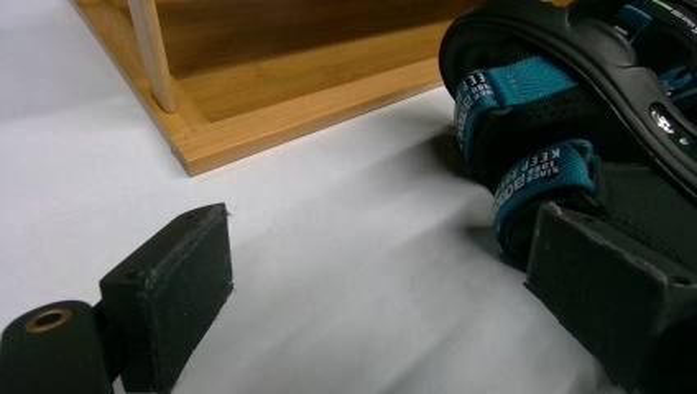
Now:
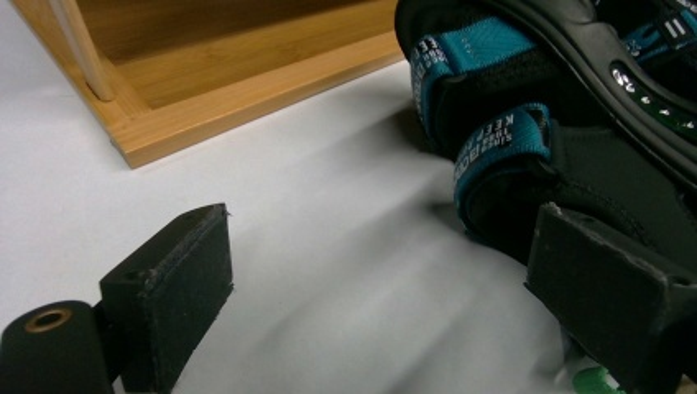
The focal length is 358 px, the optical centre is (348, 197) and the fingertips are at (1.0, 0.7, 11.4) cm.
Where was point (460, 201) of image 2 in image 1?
[501, 226]
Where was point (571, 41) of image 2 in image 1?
[612, 83]
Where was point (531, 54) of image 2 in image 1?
[573, 93]
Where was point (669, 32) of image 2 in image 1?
out of view
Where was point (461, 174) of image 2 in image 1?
[504, 201]
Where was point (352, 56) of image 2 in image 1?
[393, 81]
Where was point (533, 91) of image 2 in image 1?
[577, 127]
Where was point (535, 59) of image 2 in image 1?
[576, 97]
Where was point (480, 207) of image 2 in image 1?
[521, 233]
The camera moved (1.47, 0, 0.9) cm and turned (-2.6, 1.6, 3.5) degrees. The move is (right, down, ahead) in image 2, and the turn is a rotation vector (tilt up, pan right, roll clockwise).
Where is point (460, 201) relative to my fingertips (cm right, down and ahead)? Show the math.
In image 1: (501, 226)
Lens distortion: small
Without the rotation = (501, 226) rotated by (2.6, -1.6, -3.5) degrees = (490, 201)
Shift in x = 490 - 460 = 30 px
Pixels from centre = 490 - 348 = 142 px
Depth = (focal length · move right - pixels from centre · move ahead) / shift = (358 · 1.47 - 142 · 0.9) / 30 = (526.26 - 127.8) / 30 = 398.46 / 30 = 13.3 cm
Right of the camera = (x - centre x) · depth / focal length = (460 - 348) · 13.3 / 358 = 4.2 cm
Down from the camera = (y - centre y) · depth / focal length = (201 - 197) · 13.3 / 358 = 0.1 cm
From the fingertips = (right, down, depth) - fingertips = (4.2, 0.1, 13.3) - (1.0, 0.7, 11.4) = (3.2, -0.6, 1.9) cm
Would the fingertips close on that exact spot? no
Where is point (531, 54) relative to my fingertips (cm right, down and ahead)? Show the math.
In image 1: (573, 93)
Lens distortion: small
Without the rotation = (573, 93) rotated by (2.6, -1.6, -3.5) degrees = (555, 64)
Shift in x = 555 - 531 = 24 px
Pixels from centre = 555 - 348 = 207 px
Depth = (focal length · move right - pixels from centre · move ahead) / shift = (358 · 1.47 - 207 · 0.9) / 24 = (526.26 - 186.3) / 24 = 339.96 / 24 = 14.2 cm
Right of the camera = (x - centre x) · depth / focal length = (531 - 348) · 14.2 / 358 = 7.3 cm
Down from the camera = (y - centre y) · depth / focal length = (54 - 197) · 14.2 / 358 = -5.7 cm
From the fingertips = (right, down, depth) - fingertips = (7.3, -5.7, 14.2) - (1.0, 0.7, 11.4) = (6.3, -6.4, 2.8) cm
Would the fingertips close on that exact spot? no
